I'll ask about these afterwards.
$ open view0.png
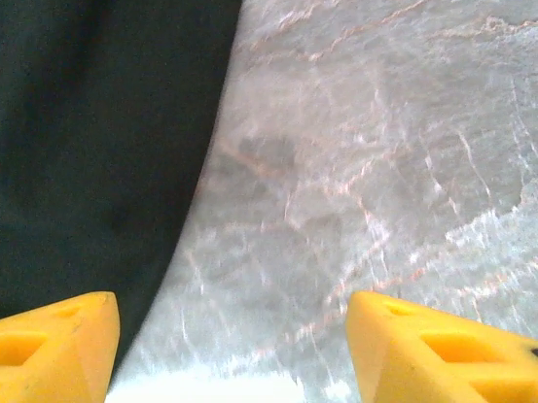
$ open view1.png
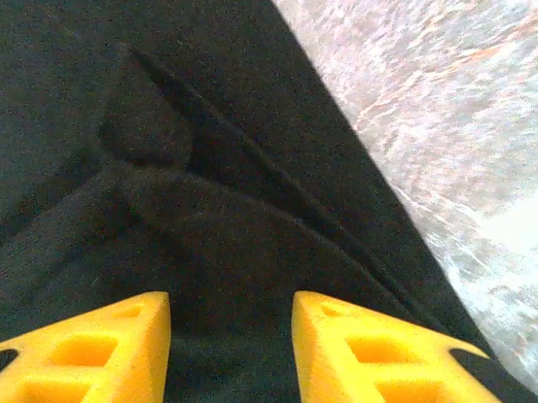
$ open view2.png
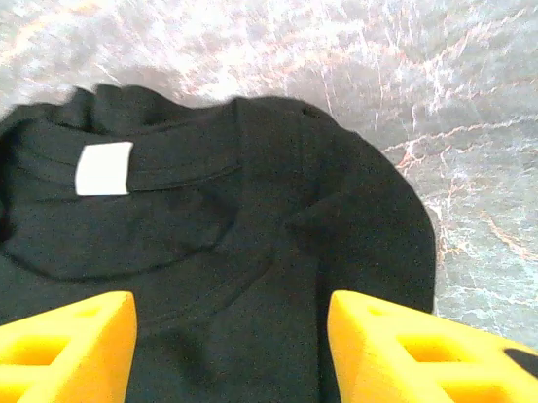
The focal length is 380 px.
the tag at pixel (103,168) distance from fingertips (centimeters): 12.2
